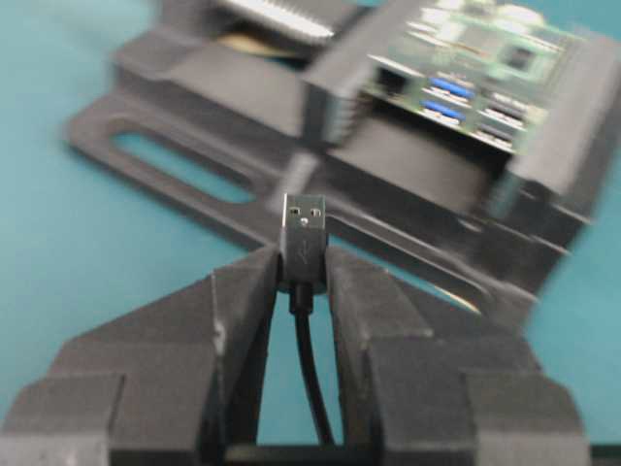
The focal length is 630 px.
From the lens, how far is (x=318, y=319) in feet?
0.70

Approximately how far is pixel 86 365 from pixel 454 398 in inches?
1.76

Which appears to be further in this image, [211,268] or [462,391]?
[211,268]

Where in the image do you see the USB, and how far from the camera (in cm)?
(303,234), 16.4 cm

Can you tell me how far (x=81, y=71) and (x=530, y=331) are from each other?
0.725 feet

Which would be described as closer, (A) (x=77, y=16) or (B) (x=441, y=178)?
(B) (x=441, y=178)

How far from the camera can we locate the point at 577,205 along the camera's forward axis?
0.645ft

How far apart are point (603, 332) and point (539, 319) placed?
0.02 metres

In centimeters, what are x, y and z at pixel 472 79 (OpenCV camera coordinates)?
(5.1, -5.0, 19.4)

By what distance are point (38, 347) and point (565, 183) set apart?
0.567 ft

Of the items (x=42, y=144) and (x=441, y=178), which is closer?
(x=441, y=178)

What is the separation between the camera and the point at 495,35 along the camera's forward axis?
0.24 m

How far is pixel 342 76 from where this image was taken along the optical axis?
0.21m

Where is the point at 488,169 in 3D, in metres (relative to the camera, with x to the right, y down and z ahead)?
(0.067, -0.027, 0.232)

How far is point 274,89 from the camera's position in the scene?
0.25 m

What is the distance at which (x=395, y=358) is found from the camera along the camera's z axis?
0.08m

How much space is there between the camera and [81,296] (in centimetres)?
20.8

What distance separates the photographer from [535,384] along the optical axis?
7.4 cm
